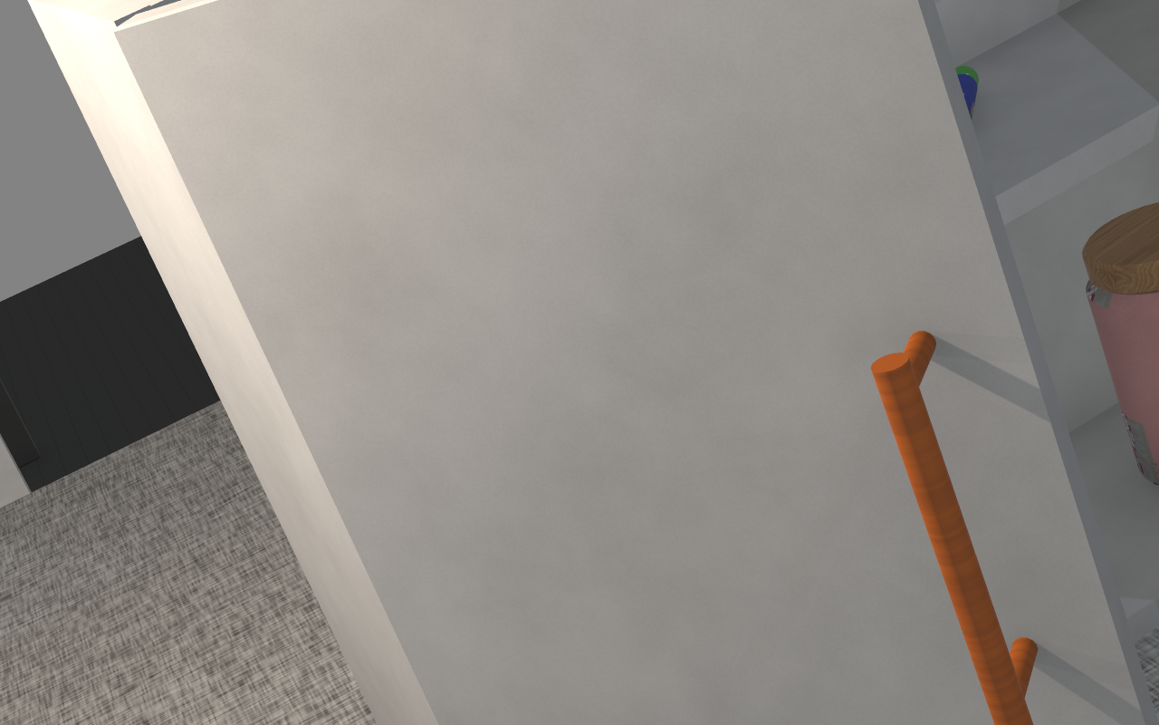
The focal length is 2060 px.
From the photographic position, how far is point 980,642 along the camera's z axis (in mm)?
595

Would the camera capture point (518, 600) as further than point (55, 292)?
No

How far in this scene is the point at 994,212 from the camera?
1.894 feet

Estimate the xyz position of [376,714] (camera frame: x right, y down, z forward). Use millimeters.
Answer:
(-89, 154, 900)

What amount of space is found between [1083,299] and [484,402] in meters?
0.466

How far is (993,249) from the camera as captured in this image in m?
0.573

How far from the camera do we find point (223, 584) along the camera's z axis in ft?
4.226

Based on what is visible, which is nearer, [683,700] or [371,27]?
[371,27]

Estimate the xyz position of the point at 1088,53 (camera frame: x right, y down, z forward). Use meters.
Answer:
(0.227, -0.138, 0.919)

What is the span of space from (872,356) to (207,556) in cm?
81.3

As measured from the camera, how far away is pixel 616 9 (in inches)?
22.73

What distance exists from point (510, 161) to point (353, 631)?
11.39 inches

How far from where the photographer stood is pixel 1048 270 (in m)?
1.016

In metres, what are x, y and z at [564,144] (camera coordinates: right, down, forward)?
(-0.004, -0.064, 0.604)

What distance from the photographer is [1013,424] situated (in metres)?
0.597

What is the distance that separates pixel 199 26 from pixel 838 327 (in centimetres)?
21.4

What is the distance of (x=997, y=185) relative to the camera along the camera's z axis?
81.7 centimetres

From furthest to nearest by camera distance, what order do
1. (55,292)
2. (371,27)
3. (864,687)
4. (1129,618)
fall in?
1. (55,292)
2. (1129,618)
3. (864,687)
4. (371,27)

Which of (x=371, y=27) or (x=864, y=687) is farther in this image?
(x=864, y=687)

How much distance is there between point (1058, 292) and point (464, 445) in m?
0.450

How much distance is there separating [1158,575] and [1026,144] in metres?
0.203

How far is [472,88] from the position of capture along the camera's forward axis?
60.6cm

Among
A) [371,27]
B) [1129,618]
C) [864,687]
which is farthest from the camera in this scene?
[1129,618]
